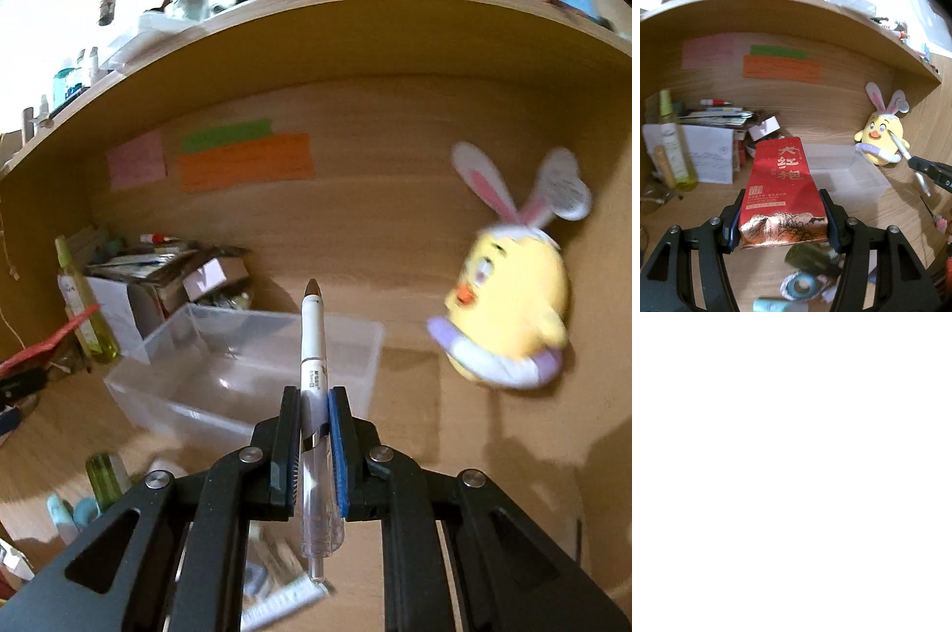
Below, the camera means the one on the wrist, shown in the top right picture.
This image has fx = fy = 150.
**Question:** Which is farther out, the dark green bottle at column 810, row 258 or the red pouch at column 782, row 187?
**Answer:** dark green bottle

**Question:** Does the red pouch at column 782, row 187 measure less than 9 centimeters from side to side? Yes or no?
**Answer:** yes

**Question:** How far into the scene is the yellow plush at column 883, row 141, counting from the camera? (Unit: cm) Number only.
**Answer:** 37.5

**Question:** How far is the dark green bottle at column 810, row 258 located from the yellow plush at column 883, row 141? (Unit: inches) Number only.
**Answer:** 15.1

